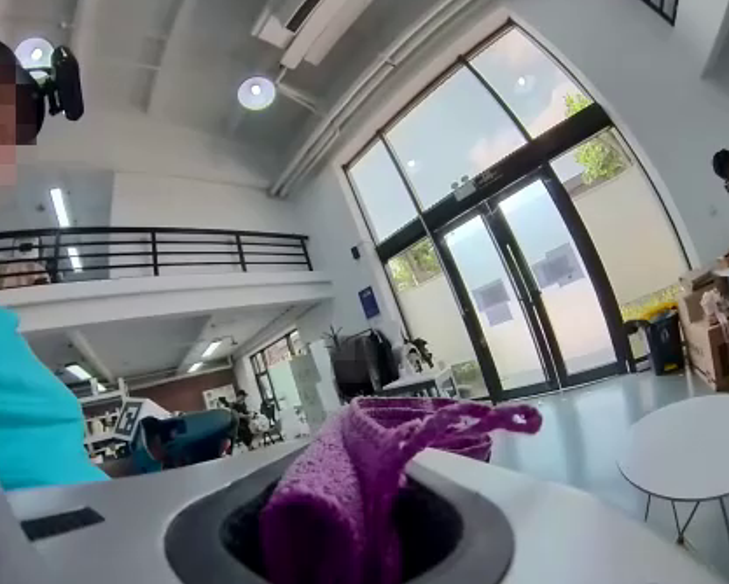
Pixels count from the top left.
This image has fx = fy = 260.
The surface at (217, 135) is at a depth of 430 centimetres.
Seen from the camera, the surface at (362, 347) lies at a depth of 379 centimetres.
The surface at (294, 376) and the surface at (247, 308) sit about 190 centimetres from each other.
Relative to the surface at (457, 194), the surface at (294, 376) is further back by 145 centimetres.
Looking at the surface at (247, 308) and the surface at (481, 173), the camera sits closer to the surface at (481, 173).
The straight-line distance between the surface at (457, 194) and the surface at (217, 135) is 456 centimetres.
